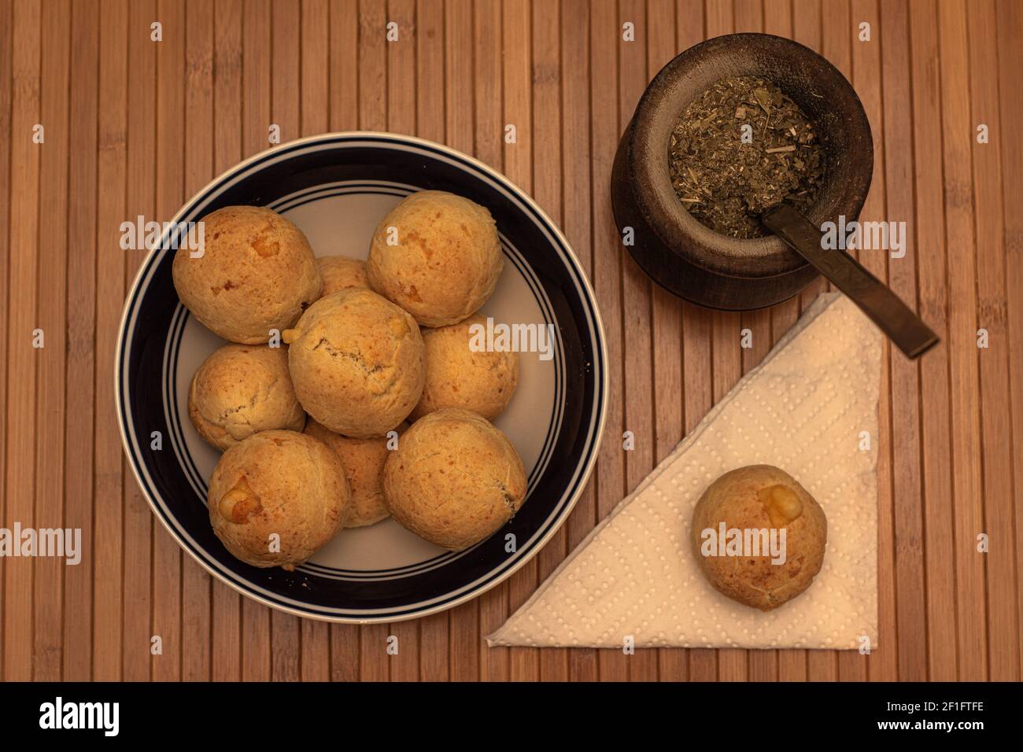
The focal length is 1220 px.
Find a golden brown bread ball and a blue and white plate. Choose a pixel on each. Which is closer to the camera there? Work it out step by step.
Golden brown bread ball: at (356, 363), depth ≈ 42.1 cm
Blue and white plate: at (345, 226), depth ≈ 47.5 cm
Depths: 42.1 < 47.5
Closer to the camera: golden brown bread ball
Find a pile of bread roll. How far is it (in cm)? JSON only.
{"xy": [352, 381], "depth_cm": 42.1}
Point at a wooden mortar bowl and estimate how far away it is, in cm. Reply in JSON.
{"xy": [682, 232], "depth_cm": 44.0}
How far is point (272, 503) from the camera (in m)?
0.43
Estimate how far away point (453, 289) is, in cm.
43.8
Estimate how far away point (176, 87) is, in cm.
51.3
